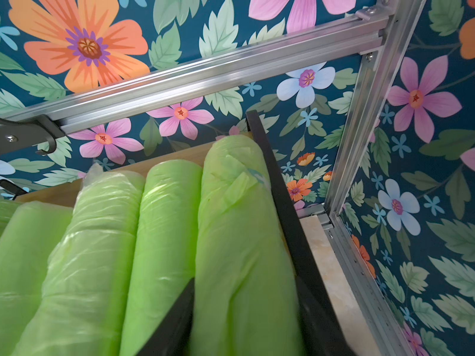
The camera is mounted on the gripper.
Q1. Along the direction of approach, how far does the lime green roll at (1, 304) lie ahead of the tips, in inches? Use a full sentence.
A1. The gripper's remaining advance to be level with the lime green roll at (1, 304) is 0.2 in.

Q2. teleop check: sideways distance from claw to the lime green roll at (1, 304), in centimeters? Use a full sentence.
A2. To line the gripper up with the lime green roll at (1, 304), it needs to move 13.7 cm to the left.

